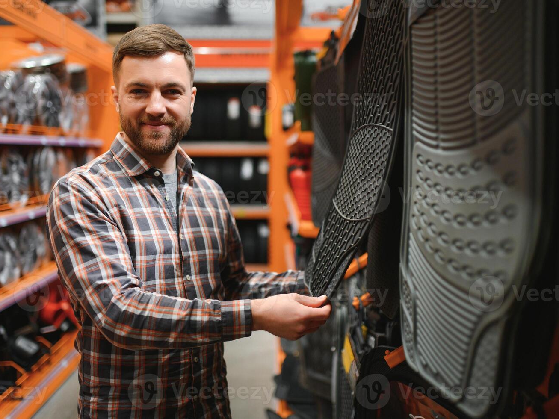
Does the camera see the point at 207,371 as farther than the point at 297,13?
No

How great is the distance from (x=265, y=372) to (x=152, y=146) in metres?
2.25

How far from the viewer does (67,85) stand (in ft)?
11.0

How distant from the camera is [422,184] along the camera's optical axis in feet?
1.76

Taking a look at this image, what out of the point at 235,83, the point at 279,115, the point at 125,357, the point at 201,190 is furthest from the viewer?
the point at 235,83

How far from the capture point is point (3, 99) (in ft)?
8.07

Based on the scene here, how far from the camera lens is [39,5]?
2.54 meters

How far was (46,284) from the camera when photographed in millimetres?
2987

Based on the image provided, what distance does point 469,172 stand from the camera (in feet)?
1.48

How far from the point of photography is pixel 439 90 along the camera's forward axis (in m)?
0.50

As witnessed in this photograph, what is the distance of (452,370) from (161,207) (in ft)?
3.07

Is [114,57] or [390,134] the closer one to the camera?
[390,134]

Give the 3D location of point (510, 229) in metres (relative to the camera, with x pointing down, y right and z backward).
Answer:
(0.02, 0.23, -0.41)

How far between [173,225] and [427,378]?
88 centimetres

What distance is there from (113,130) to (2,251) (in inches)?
58.8

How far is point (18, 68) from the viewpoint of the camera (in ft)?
9.58

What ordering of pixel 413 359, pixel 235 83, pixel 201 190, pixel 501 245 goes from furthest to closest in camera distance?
pixel 235 83
pixel 201 190
pixel 413 359
pixel 501 245

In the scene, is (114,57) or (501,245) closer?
(501,245)

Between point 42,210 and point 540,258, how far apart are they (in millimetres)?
3092

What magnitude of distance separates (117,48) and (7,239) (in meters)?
2.06

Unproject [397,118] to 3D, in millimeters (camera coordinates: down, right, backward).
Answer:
(-146, 191, -658)

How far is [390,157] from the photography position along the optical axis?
684 millimetres

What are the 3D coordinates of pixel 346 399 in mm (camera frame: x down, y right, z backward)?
(547, 193, -1180)
